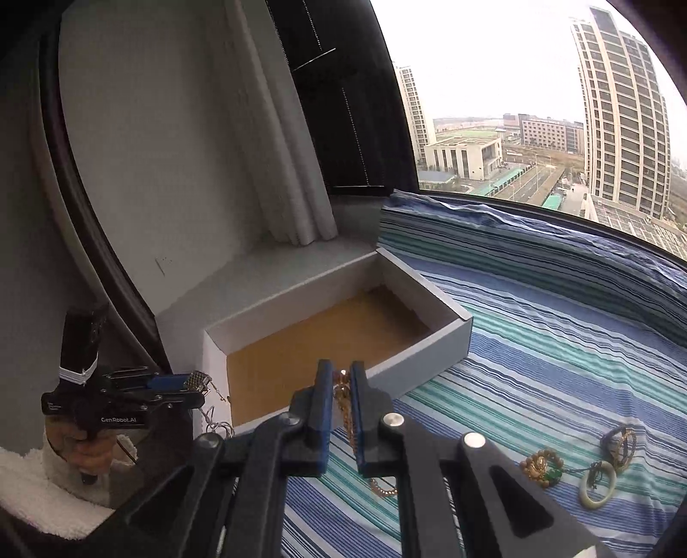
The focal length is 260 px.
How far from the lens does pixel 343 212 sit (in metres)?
0.94

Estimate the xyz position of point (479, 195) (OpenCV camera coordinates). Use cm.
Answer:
(43.6, -31.5, 69.6)

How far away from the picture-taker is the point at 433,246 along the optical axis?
2.327ft

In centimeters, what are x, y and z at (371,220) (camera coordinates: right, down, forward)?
(10.9, -25.9, 87.9)

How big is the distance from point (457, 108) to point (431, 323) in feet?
2.04

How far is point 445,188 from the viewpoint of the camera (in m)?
0.77

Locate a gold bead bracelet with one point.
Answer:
[541,468]

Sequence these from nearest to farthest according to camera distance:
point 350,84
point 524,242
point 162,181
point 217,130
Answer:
point 524,242, point 350,84, point 162,181, point 217,130

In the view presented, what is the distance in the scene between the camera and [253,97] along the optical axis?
2.227 feet

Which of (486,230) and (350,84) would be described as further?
(350,84)

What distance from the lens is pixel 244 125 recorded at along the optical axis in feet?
2.64

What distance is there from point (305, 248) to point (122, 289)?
73.7 cm

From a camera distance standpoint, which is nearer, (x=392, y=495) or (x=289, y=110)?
(x=392, y=495)

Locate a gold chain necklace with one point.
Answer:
[344, 404]

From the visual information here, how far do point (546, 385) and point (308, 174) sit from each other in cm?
90.8

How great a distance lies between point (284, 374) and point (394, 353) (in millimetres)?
227

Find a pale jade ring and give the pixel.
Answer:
[597, 483]

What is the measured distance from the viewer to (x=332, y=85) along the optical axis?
749mm

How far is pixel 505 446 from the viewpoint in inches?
11.44

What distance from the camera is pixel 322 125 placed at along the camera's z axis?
0.91 meters
